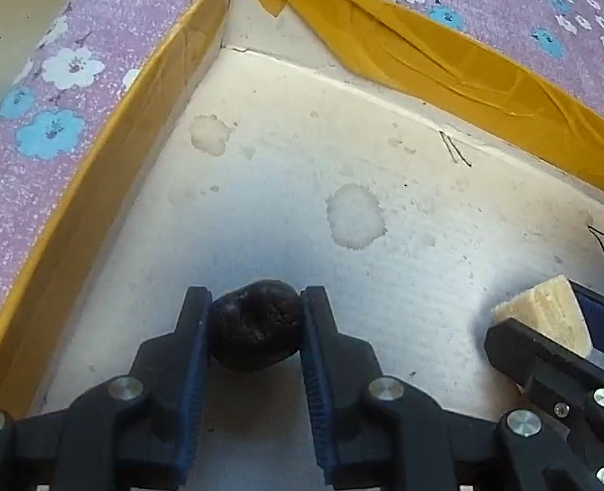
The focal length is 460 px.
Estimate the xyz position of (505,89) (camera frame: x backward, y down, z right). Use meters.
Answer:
(-0.164, -0.059, 0.083)

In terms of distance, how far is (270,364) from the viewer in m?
0.116

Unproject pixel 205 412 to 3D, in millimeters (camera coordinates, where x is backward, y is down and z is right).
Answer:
(-119, 47, -25)

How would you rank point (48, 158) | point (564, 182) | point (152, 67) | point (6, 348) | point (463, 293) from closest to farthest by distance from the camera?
point (6, 348) < point (152, 67) < point (48, 158) < point (463, 293) < point (564, 182)

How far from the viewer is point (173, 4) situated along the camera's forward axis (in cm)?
17.6

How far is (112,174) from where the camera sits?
10.9 cm

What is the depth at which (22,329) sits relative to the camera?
0.083 metres

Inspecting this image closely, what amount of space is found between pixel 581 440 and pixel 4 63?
133.7cm

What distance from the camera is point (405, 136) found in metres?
0.176

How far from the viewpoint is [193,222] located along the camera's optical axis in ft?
0.455

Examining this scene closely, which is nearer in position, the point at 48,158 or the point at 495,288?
the point at 48,158

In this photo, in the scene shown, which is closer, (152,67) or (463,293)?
(152,67)

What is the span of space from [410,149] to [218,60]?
8.2 centimetres

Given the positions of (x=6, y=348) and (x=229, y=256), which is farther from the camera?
(x=229, y=256)

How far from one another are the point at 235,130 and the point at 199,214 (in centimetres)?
3.5

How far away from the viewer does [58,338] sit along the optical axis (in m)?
0.105

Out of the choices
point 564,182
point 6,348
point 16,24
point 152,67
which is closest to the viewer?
point 6,348

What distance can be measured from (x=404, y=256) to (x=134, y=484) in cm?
11.4

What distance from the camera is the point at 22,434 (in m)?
0.069

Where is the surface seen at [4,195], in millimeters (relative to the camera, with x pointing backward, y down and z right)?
(-128, -14, -98)

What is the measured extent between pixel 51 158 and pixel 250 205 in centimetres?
7.0

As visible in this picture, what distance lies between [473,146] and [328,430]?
146 mm

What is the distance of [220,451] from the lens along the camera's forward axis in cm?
11.7
